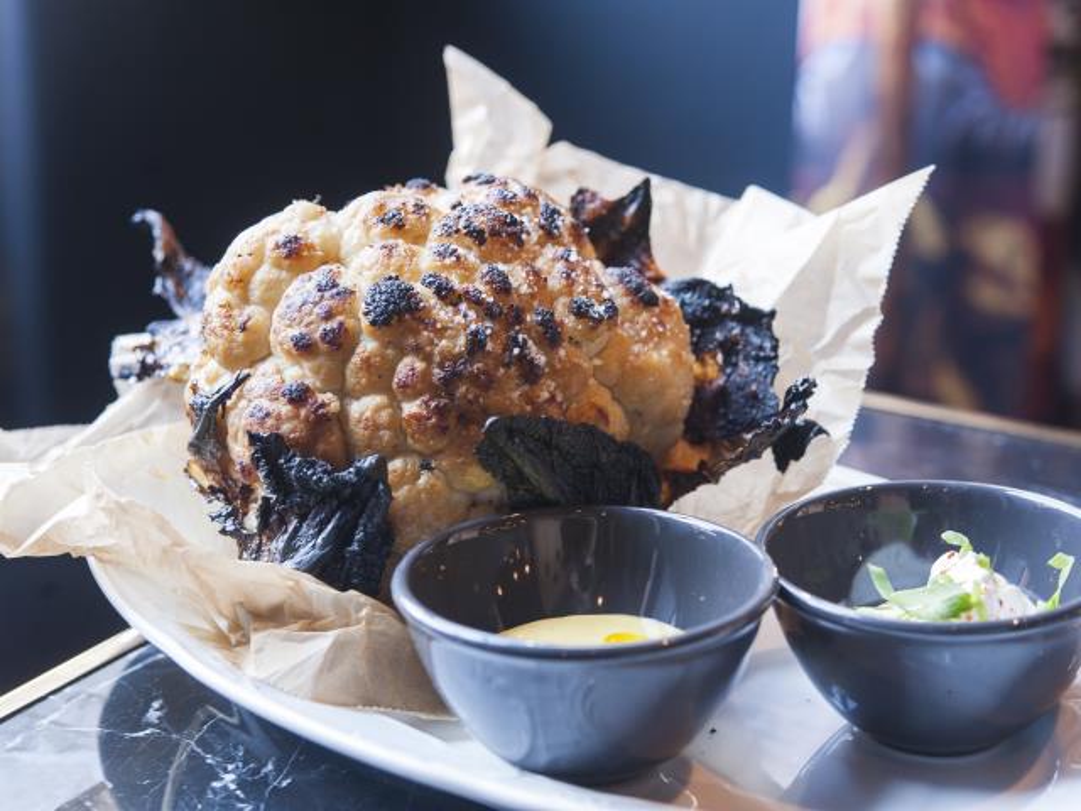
- Which sits closer to the camera, pixel (568, 517) or the black ceramic bowl at (585, 683), in this frame?
= black ceramic bowl at (585, 683)
- Give me the range from the camera to the whole cauliflower. [cm]
= 56.6
- How far apart are pixel (363, 386) and the black ceramic bowl at (585, 683) in real space, point to point (cm)?
= 12.6
